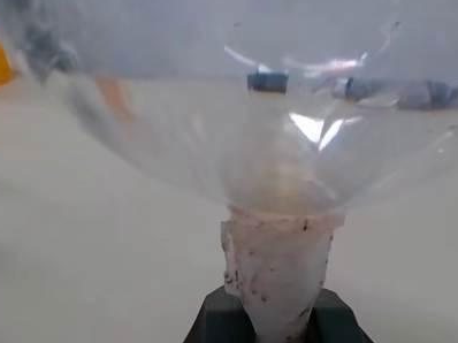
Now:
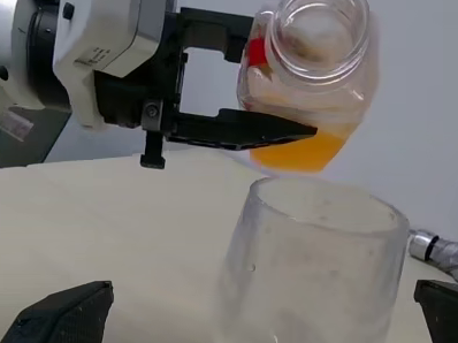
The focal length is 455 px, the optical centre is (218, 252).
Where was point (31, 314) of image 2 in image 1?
on the gripper
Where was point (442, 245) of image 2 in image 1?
out of view
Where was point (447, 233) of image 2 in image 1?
out of view
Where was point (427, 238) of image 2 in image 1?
out of view
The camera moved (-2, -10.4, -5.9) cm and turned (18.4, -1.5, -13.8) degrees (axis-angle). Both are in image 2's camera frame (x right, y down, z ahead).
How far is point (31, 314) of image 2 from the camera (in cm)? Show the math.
In image 1: it moves with the camera, so can't triangulate
Estimated depth ≈ 7.6 cm
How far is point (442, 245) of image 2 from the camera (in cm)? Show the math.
In image 1: out of view, so can't triangulate
Estimated depth ≈ 57.2 cm
